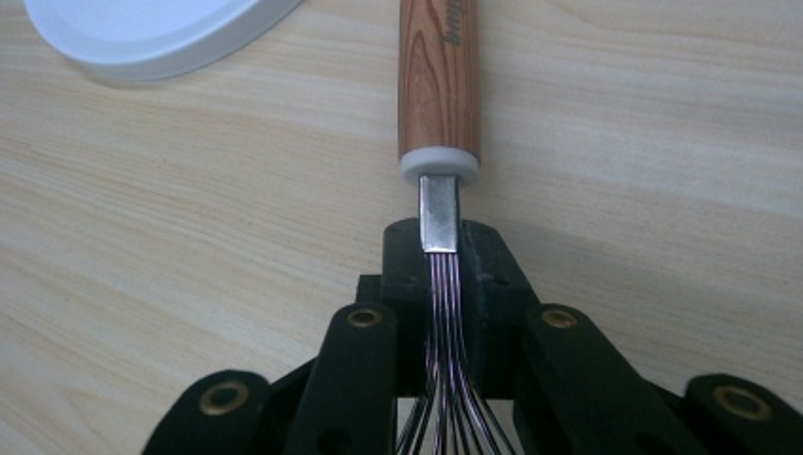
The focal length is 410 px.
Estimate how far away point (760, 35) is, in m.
0.112
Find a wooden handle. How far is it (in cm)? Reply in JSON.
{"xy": [438, 99], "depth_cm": 9.3}
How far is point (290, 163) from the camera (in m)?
0.151
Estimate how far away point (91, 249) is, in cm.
17.3
